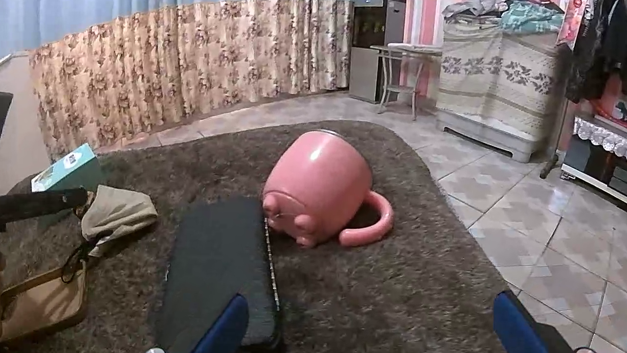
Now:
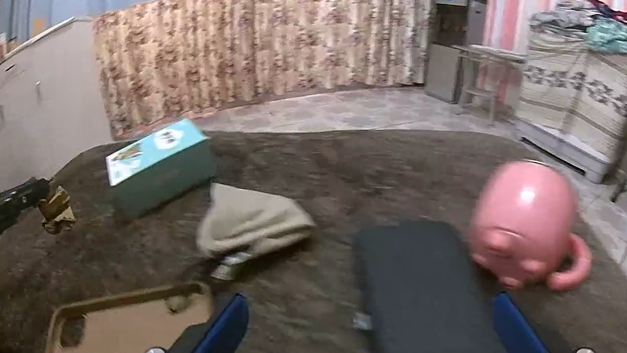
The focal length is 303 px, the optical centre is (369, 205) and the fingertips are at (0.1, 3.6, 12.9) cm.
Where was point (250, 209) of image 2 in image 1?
[116, 204]
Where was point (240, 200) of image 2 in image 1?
[110, 199]
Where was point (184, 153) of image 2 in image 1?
[80, 170]
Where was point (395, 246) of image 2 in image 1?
[205, 219]
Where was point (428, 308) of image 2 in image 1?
[208, 261]
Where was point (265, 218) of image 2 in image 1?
[124, 210]
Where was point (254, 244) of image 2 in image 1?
[115, 230]
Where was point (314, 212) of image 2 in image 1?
[165, 204]
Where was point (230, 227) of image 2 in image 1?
[100, 219]
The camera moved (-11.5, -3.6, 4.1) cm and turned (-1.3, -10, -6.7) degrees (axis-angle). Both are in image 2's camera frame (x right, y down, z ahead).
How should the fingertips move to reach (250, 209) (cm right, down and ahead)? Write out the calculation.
In image 1: (116, 204)
Lens distortion: too large to triangulate
Depth by eye ≈ 21.5 cm
Right of the camera ≈ -8.9 cm
Down from the camera ≈ 0.3 cm
Offset = (right, down, depth) - fingertips = (-8.9, 0.3, 21.5) - (0.1, 3.6, 12.9) = (-9.0, -3.3, 8.6) cm
Would the fingertips close on that exact spot? no
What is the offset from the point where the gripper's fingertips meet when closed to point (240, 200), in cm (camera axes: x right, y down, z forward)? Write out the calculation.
In image 1: (110, 199)
Lens distortion: too large to triangulate
Depth by eye ≈ 21.8 cm
Right of the camera ≈ -9.9 cm
Down from the camera ≈ -0.3 cm
Offset = (right, down, depth) - fingertips = (-9.9, -0.3, 21.8) - (0.1, 3.6, 12.9) = (-10.0, -3.9, 8.9) cm
Would the fingertips close on that exact spot? no
